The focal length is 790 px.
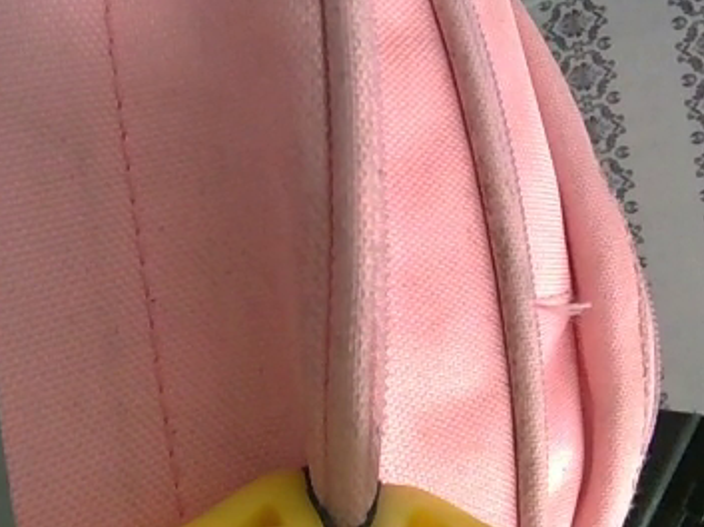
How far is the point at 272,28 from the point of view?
9.4 centimetres

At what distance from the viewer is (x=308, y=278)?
0.298ft

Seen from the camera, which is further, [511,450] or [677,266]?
[677,266]

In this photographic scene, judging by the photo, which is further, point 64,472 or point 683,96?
point 683,96

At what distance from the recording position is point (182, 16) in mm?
100

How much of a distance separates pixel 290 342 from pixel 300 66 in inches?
1.29

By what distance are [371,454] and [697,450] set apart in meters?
0.294

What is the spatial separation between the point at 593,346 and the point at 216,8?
0.087 m

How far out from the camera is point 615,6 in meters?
0.835

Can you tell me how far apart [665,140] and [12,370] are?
825mm

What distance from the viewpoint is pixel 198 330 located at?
0.326 ft

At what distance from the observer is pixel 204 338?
99 millimetres

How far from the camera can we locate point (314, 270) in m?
0.090

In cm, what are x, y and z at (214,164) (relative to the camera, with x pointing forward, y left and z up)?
(10.0, 1.8, 1.3)

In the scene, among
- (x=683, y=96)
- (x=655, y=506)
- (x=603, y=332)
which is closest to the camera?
(x=603, y=332)

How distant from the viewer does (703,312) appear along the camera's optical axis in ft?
2.644

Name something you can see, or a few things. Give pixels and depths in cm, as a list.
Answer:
- backpack (154,156): 10.0 cm

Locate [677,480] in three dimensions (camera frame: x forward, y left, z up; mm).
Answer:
(334, -137, -91)
